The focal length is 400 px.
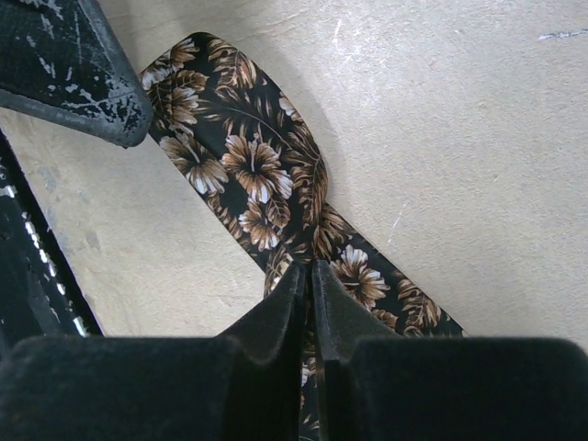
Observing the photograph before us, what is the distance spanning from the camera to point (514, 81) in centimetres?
13.9

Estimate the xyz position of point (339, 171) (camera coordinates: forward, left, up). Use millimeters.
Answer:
(157, -18, 19)

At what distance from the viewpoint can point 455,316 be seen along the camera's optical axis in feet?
0.50

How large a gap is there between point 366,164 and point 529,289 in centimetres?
7.7

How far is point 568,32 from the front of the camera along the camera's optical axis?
134 millimetres

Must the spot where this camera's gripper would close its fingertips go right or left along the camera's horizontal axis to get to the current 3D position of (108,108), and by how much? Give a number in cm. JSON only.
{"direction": "left", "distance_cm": 5.1}

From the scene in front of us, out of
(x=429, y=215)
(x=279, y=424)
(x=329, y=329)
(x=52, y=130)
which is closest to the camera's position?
(x=279, y=424)

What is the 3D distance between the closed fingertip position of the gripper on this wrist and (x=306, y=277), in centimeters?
2.5

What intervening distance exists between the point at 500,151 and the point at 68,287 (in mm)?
197

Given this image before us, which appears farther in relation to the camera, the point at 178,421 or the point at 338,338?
the point at 338,338

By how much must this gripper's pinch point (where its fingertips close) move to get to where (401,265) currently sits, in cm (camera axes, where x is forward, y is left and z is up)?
(0.5, -3.7, 0.0)

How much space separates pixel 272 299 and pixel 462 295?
3.35 inches

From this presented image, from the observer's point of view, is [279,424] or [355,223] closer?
[279,424]

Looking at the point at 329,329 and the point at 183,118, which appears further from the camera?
the point at 183,118

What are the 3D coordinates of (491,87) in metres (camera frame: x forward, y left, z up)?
(0.141, -0.071, 0.048)

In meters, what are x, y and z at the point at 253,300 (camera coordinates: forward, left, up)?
(0.171, 0.017, -0.034)

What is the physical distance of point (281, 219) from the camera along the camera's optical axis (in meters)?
0.15

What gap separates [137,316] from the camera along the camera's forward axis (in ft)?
0.61

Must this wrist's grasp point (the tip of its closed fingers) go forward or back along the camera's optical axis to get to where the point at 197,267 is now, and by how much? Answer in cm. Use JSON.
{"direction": "forward", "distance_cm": 2.6}

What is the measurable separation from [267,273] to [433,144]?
8.0 centimetres

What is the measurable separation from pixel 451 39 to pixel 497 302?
9.9 cm

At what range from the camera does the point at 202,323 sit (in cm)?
17.8

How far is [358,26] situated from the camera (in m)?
0.15

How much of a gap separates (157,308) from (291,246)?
7.7 cm

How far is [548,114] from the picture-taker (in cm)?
13.7

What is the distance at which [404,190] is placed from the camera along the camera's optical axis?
0.15m

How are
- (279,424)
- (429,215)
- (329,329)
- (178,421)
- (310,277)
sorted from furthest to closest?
(429,215), (310,277), (329,329), (279,424), (178,421)
